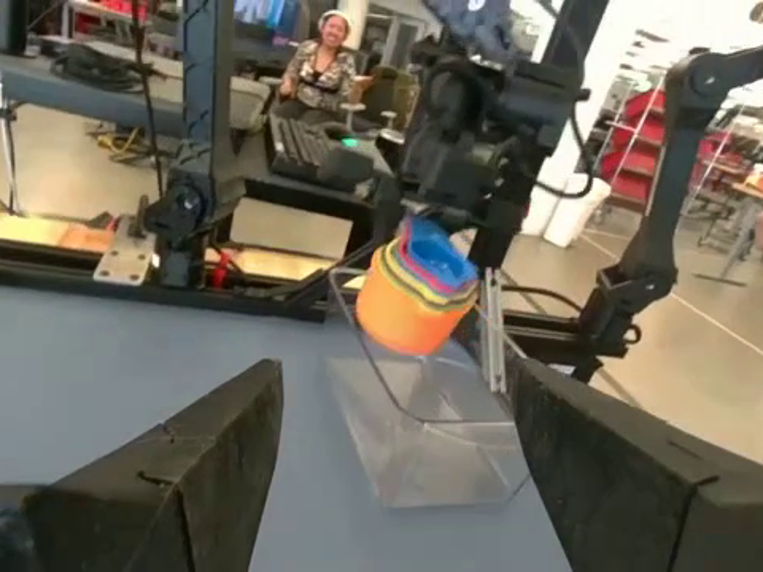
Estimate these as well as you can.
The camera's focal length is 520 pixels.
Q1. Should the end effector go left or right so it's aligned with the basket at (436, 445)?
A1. right

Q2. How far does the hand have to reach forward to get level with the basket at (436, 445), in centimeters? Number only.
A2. 19.8

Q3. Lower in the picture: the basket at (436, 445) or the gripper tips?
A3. the basket at (436, 445)

